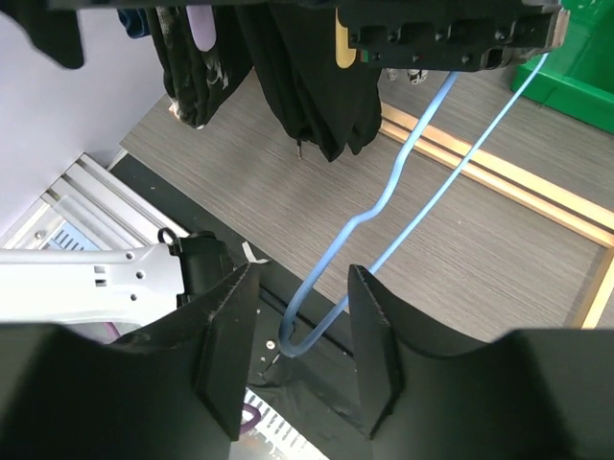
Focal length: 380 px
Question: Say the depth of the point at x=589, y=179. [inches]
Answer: 18.6

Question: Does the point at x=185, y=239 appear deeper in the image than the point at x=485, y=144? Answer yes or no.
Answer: no

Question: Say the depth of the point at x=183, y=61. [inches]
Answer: 10.4

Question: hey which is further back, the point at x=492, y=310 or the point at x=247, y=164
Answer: point at x=247, y=164

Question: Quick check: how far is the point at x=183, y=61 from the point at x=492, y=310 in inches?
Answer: 16.1

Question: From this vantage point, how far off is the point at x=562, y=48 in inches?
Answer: 21.0

